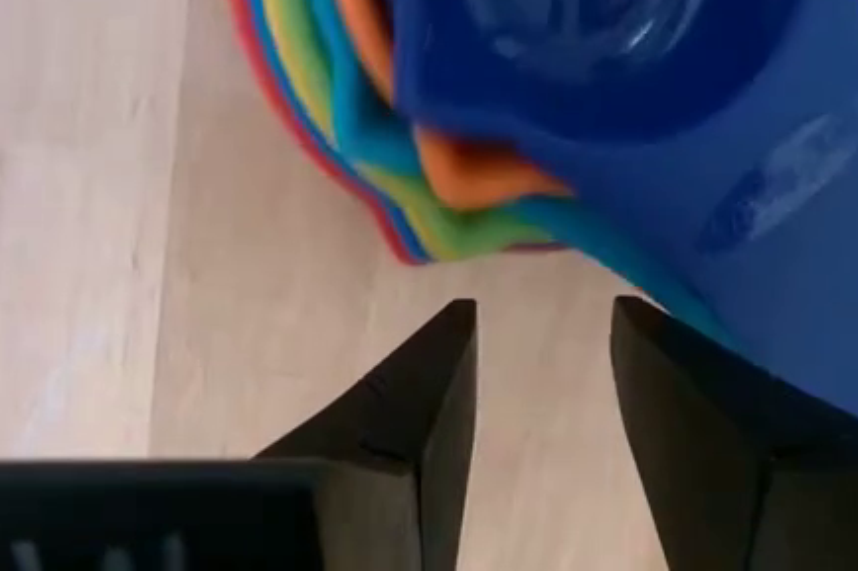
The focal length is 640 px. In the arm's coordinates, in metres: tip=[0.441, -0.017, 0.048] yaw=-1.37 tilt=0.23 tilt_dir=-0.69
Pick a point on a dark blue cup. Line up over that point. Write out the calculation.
Dark blue cup: pixel (673, 78)
Where the gripper would land: (496, 261)
Gap right in the image ≈ 0.010 m
Gap up in the image ≈ 0.043 m
Image right, in the arm's axes = (cos(yaw), sin(yaw)) = (cos(-1.37), sin(-1.37)) = (0.199, -0.980)
Image up, in the arm's axes = (-sin(yaw), cos(yaw)) = (0.980, 0.199)
Move = gap right × image right + gap up × image up = 0.010 × (0.199, -0.980) + 0.043 × (0.980, 0.199) = (0.044, -0.001) m
Target = tip + move = (0.441, -0.017) + (0.044, -0.001) = (0.485, -0.018) m
Length of the move = √(0.044² + (-0.001)²) = 0.044 m
Lined up before moving (within 0.02 m)? 0.044 ≥ 0.02, so no
